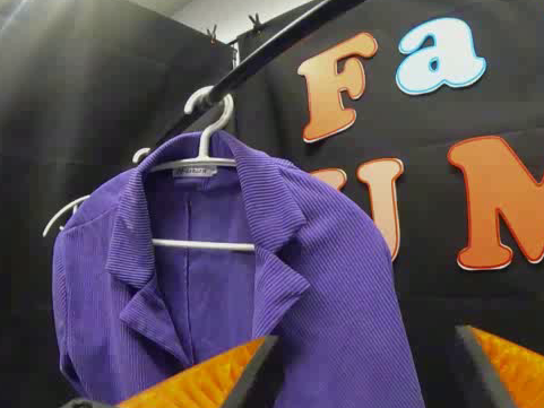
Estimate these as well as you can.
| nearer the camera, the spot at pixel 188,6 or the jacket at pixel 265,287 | the jacket at pixel 265,287 |
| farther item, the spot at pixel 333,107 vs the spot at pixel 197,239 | the spot at pixel 333,107 |
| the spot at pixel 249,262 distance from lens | 15.2 inches |
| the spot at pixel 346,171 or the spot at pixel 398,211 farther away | the spot at pixel 346,171 |
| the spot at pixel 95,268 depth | 16.1 inches |
